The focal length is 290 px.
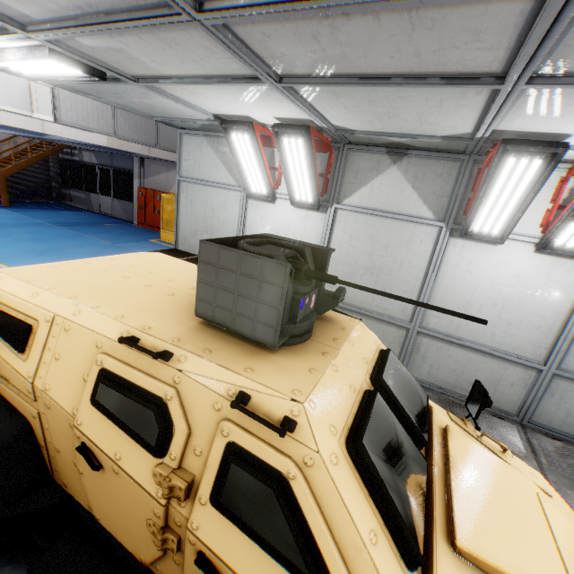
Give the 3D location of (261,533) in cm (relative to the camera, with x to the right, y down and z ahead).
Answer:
(-11, 107, 125)

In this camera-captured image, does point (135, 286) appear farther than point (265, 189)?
No

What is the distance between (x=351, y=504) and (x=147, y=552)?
127 centimetres

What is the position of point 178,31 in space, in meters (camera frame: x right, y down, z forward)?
(-0.83, -1.97, 2.21)

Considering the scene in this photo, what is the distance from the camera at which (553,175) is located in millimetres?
4035

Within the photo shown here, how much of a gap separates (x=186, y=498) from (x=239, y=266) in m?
1.22

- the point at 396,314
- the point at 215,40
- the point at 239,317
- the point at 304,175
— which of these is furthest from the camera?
the point at 396,314

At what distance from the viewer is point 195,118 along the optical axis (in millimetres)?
5414

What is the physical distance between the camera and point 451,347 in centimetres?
509

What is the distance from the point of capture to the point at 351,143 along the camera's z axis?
17.3 ft

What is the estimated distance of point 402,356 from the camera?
546 cm

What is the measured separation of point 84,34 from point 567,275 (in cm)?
637

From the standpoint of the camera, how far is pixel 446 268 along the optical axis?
16.0 feet

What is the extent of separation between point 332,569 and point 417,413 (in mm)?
1131

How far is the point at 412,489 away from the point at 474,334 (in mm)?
4302

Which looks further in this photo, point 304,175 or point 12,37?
point 304,175

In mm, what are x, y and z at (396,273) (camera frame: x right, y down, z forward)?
(2004, -254, 5234)

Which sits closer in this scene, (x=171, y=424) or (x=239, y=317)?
(x=171, y=424)

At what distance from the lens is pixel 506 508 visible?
63.4 inches

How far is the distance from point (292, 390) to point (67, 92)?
13133mm

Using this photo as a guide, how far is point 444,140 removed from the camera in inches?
151

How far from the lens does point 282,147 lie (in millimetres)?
4637

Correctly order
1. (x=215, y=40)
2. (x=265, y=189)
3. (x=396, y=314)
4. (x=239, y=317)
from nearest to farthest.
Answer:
(x=239, y=317), (x=215, y=40), (x=396, y=314), (x=265, y=189)
